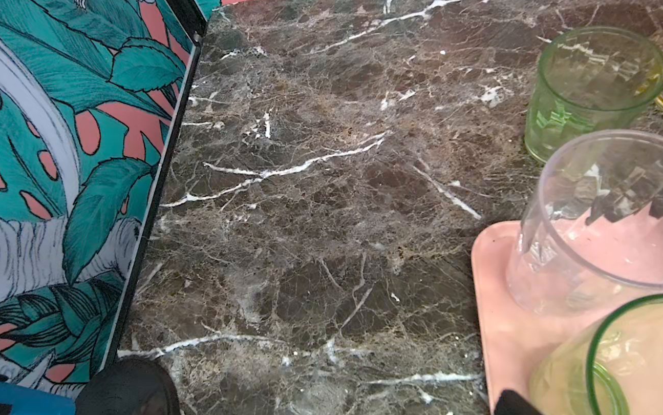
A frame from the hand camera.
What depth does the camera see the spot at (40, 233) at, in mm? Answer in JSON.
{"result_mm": 341}

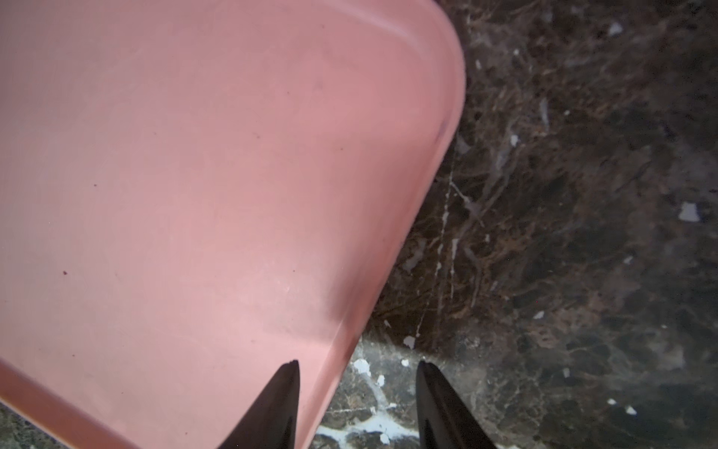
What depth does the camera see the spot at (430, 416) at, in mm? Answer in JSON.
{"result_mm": 72}

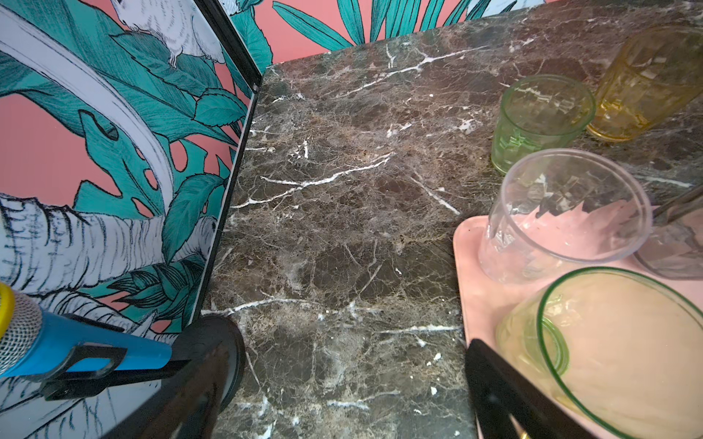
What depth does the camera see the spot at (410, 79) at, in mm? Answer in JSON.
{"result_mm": 451}

